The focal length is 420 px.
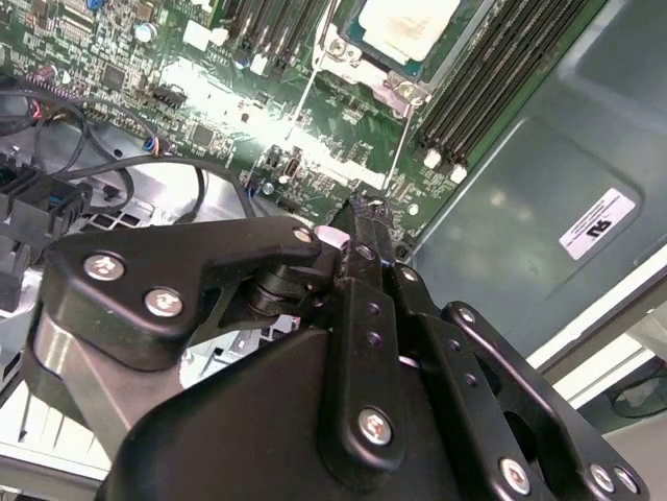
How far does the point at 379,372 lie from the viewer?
75 mm

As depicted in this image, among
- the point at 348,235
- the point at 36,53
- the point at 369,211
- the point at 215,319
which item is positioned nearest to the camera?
the point at 215,319

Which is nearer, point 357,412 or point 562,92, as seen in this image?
point 357,412

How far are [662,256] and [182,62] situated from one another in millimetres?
244

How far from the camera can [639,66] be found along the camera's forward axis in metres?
0.186

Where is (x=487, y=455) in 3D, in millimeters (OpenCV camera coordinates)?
(25, 33, 66)

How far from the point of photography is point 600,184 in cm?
17.5

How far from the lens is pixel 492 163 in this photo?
0.258 meters

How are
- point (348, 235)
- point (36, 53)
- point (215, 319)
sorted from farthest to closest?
point (36, 53) > point (348, 235) > point (215, 319)

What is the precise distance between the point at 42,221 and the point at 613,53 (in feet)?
0.987

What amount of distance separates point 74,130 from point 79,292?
257 mm

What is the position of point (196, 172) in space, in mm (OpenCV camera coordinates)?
(-91, -51, 278)

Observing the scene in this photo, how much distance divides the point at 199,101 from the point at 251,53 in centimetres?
4.7

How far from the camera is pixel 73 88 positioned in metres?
0.244

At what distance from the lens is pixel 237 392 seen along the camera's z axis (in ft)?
0.211

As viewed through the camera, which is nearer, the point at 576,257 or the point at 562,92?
the point at 576,257

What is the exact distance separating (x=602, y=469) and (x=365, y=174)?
0.712 feet

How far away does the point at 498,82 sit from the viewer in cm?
24.0

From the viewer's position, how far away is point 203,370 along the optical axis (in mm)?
262

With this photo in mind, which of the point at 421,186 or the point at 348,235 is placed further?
the point at 421,186

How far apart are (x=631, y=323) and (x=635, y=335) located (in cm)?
24.5

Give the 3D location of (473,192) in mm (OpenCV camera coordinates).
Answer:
(91, -36, 264)

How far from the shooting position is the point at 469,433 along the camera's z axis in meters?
0.070
